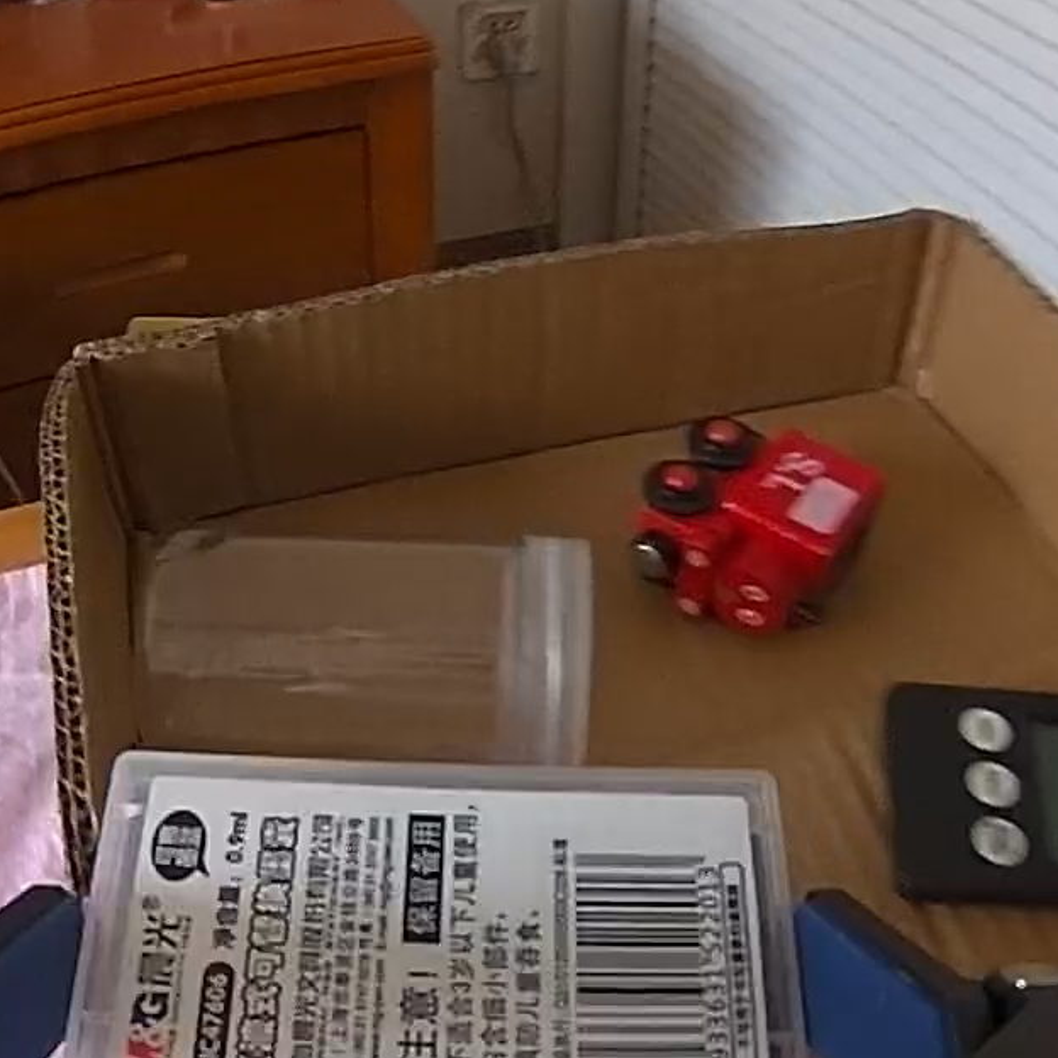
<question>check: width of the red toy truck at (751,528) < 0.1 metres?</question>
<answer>yes</answer>
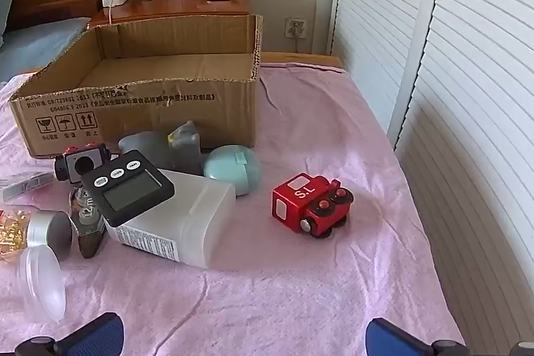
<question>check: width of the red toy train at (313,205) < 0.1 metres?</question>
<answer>yes</answer>
